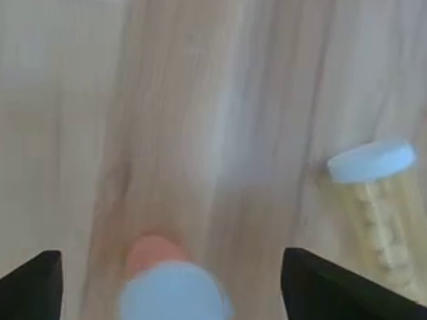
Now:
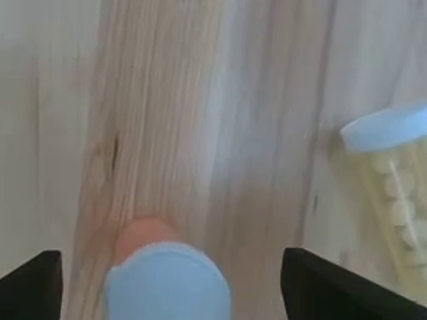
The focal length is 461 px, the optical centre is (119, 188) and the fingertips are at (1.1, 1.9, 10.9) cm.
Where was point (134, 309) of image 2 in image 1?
[147, 316]
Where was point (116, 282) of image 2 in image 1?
[132, 293]
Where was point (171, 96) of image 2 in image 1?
[178, 127]
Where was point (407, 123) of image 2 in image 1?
[385, 160]
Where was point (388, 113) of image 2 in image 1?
[368, 149]
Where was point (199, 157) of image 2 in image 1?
[202, 181]
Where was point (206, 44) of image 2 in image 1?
[211, 83]
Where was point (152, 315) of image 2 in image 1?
out of view
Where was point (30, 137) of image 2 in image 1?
[52, 160]
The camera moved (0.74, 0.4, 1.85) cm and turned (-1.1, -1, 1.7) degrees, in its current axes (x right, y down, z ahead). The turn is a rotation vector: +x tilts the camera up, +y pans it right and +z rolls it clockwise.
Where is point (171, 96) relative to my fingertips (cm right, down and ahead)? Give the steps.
In image 1: (178, 127)
Lens distortion: small
With the camera's turn undone = (178, 127) rotated by (1.1, 1, -1.7) degrees = (184, 116)
Parallax in y = 116 − 96 = 20 px
Pixels from centre = 116 − 188 = -72 px
Depth = (focal length × move down − pixels from centre × move ahead) / parallax = (461 × 0.4 − (-72) × 1.85) / 20 = (184.4 − (-133.2)) / 20 = 317.6 / 20 = 15.9 cm
Right of the camera = (x − centre x) × depth / focal length = (171 − 119) × 15.9 / 461 = 1.8 cm
Down from the camera = (y − centre y) × depth / focal length = (96 − 188) × 15.9 / 461 = -3.2 cm
Offset = (right, down, depth) − fingertips = (1.8, -3.2, 15.9) − (1.1, 1.9, 10.9) = (0.7, -5.1, 5.0) cm
If I closed now, would that point be between the fingertips? no
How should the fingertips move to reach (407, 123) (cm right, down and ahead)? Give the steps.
In image 1: (385, 160)
Lens distortion: small
With the camera's turn undone = (385, 160) rotated by (1.1, 1, -1.7) degrees = (395, 143)
Parallax in y = 143 − 123 = 20 px
Pixels from centre = 143 − 188 = -45 px
Depth = (focal length × move down − pixels from centre × move ahead) / parallax = (461 × 0.4 − (-45) × 1.85) / 20 = (184.4 − (-83.25)) / 20 = 267.65 / 20 = 13.4 cm
Right of the camera = (x − centre x) × depth / focal length = (407 − 119) × 13.4 / 461 = 8.4 cm
Down from the camera = (y − centre y) × depth / focal length = (123 − 188) × 13.4 / 461 = -1.9 cm
Offset = (right, down, depth) − fingertips = (8.4, -1.9, 13.4) − (1.1, 1.9, 10.9) = (7.3, -3.8, 2.5) cm
If I closed now, would that point be between the fingertips? no
